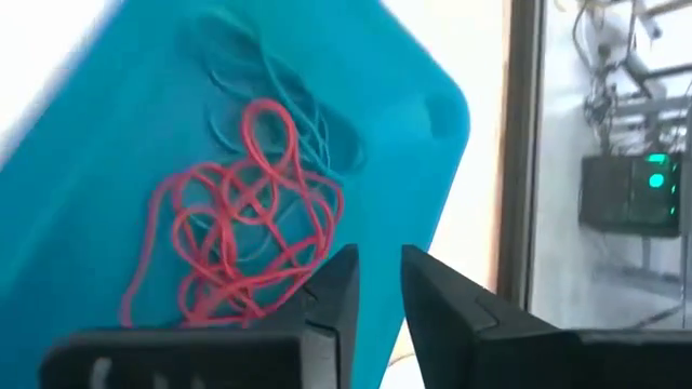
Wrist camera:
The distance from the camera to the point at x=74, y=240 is 0.125 m.
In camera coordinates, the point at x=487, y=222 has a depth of 0.276 m.
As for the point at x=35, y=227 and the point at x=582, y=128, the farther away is the point at x=582, y=128.
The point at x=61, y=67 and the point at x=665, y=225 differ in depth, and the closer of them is the point at x=61, y=67.
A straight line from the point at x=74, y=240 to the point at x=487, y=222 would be 0.257 m long.
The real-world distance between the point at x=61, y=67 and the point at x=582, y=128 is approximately 2.848 m.
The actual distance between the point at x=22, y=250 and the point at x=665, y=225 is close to 2.748 m.
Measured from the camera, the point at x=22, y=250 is 0.114 m away.
